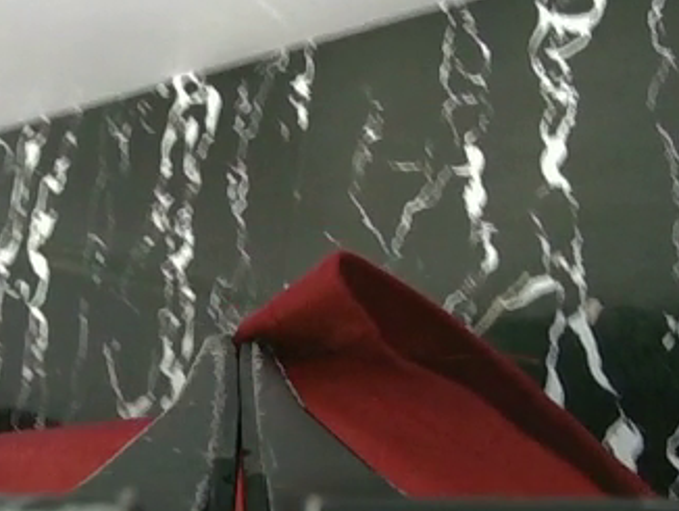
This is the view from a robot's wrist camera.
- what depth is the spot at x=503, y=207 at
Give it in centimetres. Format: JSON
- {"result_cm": 33.0}
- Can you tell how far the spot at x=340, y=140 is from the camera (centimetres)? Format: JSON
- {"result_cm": 38.7}
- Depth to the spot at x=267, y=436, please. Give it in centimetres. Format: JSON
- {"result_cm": 9.7}
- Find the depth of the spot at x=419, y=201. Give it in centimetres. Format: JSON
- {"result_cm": 35.3}
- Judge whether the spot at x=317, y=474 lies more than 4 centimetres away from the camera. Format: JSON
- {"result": true}
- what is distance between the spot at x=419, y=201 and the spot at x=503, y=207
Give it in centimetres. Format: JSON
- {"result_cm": 3.8}
